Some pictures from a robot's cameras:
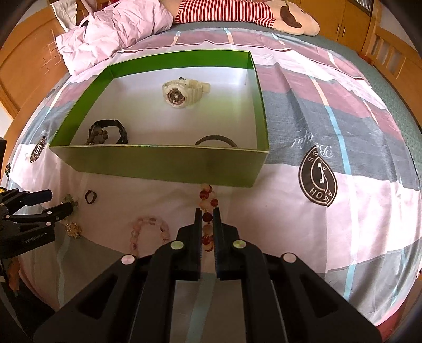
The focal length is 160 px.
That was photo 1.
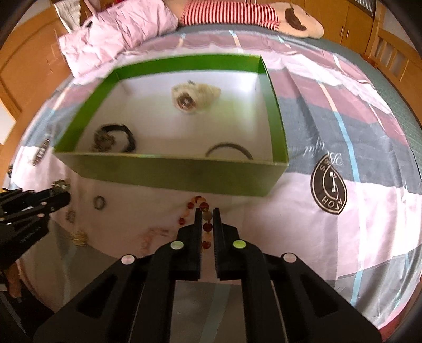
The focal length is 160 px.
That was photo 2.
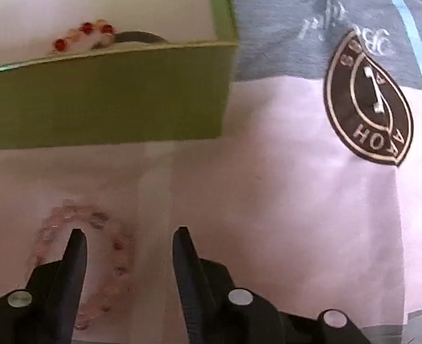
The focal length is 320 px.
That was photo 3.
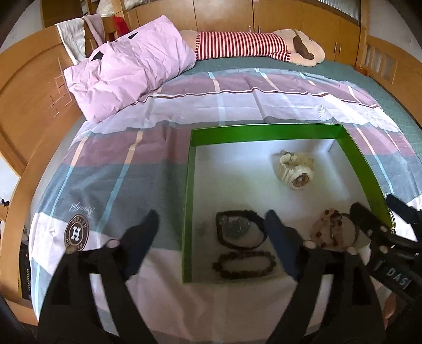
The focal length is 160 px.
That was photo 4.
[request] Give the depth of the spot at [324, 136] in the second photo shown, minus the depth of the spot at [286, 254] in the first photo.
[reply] 14.3cm
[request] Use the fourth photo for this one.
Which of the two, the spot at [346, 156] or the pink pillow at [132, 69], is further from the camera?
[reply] The pink pillow at [132, 69]
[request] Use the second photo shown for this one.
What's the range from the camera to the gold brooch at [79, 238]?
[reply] 15.2cm
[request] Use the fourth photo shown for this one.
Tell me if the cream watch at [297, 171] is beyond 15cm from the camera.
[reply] Yes
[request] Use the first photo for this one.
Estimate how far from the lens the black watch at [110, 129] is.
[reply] 24.0cm
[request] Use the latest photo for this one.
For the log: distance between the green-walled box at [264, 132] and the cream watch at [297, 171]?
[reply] 7.9cm
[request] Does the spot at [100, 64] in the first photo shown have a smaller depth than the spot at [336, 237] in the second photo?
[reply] No
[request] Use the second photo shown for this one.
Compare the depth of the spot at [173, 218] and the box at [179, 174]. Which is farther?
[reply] The spot at [173, 218]
